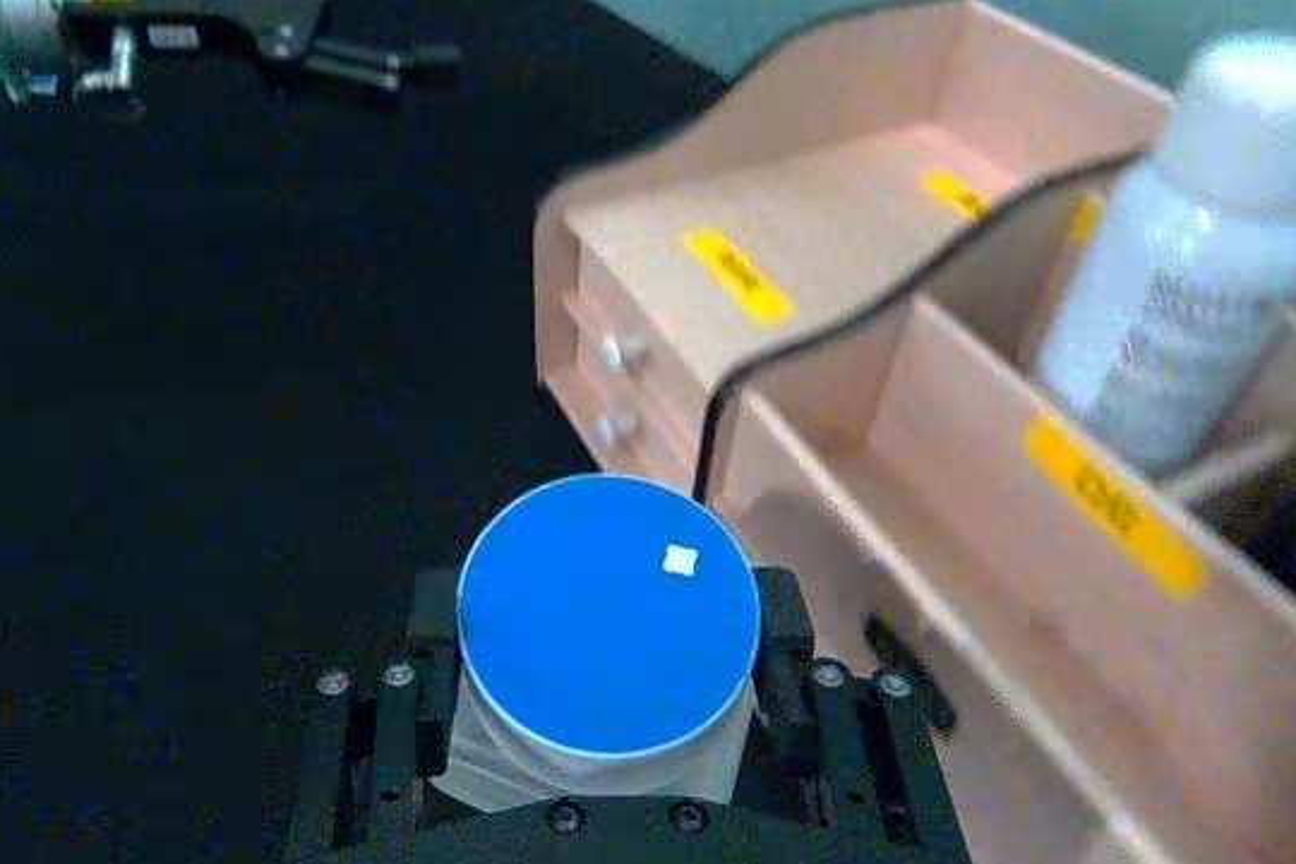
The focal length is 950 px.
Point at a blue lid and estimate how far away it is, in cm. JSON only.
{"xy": [608, 603], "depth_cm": 14.7}
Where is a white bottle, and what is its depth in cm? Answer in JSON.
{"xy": [1206, 246], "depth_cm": 20.1}
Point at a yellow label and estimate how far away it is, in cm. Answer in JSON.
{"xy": [1078, 474], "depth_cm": 23.1}
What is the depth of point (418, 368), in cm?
39.6
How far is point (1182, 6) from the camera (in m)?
0.365
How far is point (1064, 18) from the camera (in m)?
0.407
